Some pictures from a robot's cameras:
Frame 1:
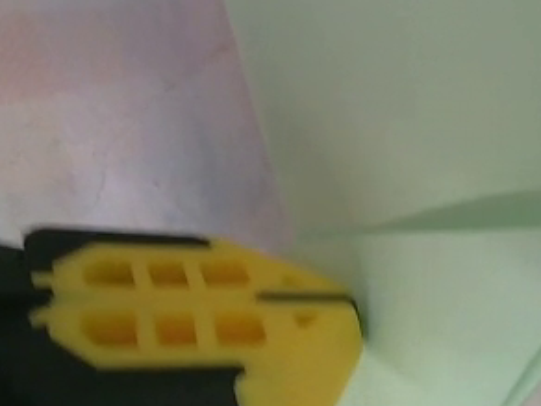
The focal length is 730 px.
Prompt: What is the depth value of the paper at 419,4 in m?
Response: Approximately 0.131 meters.

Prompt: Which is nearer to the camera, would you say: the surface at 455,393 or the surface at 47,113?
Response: The surface at 455,393.

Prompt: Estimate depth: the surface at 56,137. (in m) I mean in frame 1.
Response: Approximately 0.314 meters.

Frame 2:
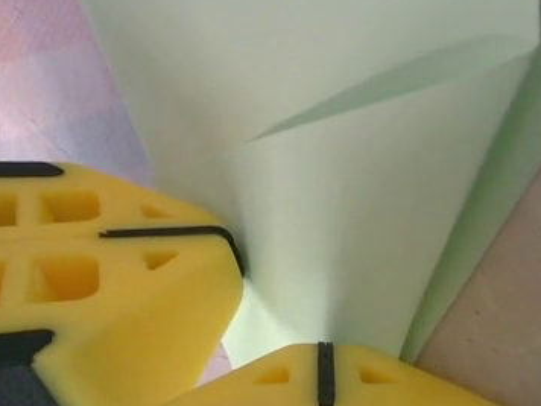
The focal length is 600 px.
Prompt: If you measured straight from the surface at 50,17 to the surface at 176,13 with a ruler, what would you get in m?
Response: Approximately 0.062 meters.

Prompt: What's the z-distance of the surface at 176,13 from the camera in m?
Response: Approximately 0.101 meters.

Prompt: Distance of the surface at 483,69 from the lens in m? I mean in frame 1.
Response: Approximately 0.123 meters.

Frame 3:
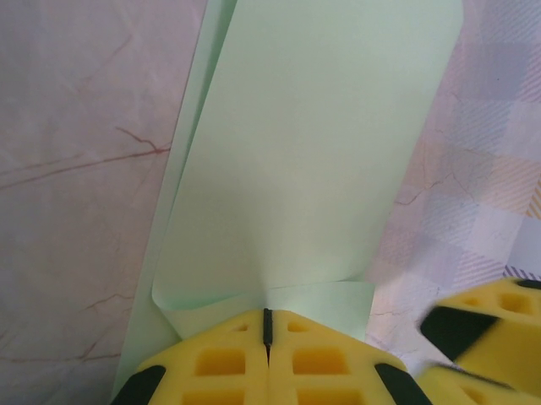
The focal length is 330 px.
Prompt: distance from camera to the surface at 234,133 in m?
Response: Approximately 0.068 meters.

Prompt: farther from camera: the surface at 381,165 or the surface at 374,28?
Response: The surface at 381,165.

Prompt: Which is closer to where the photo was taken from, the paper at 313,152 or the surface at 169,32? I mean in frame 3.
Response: The surface at 169,32.

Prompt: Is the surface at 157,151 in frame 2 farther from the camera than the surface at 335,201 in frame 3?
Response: Yes.

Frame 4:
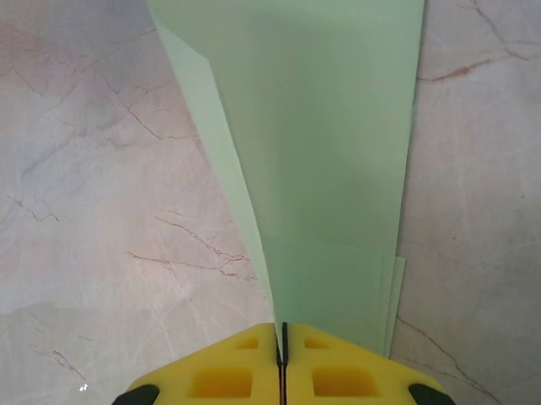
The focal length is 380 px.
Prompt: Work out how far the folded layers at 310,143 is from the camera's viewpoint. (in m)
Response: Approximately 0.110 meters.

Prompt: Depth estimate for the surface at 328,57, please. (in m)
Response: Approximately 0.109 meters.

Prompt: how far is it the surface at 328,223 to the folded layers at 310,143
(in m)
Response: Approximately 0.024 meters.

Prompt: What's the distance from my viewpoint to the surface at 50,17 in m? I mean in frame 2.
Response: Approximately 0.148 meters.

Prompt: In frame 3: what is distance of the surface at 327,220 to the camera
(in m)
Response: Approximately 0.103 meters.

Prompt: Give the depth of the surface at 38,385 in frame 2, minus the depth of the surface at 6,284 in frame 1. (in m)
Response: -0.060 meters.

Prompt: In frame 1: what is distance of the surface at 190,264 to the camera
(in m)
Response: Approximately 0.160 meters.

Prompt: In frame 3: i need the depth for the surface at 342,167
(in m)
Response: Approximately 0.100 meters.

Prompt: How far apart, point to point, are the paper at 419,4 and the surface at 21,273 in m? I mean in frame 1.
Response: Approximately 0.092 meters.

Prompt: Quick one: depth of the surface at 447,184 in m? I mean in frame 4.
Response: Approximately 0.088 meters.

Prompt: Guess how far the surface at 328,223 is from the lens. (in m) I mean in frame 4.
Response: Approximately 0.105 meters.

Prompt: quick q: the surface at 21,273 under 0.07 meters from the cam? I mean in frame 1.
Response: No.

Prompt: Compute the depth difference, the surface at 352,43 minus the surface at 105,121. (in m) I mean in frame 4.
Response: Approximately -0.078 meters.

